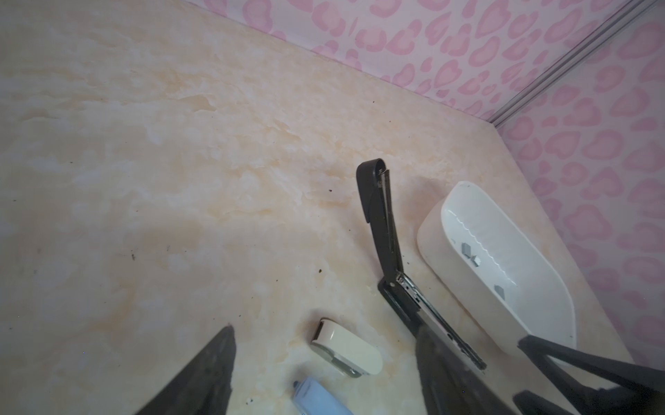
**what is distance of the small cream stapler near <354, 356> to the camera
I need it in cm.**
around 21.3 centimeters

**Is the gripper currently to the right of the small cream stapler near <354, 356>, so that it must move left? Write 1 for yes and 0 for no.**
0

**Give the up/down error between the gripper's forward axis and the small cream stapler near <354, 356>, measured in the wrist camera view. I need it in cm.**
12.3 centimeters down

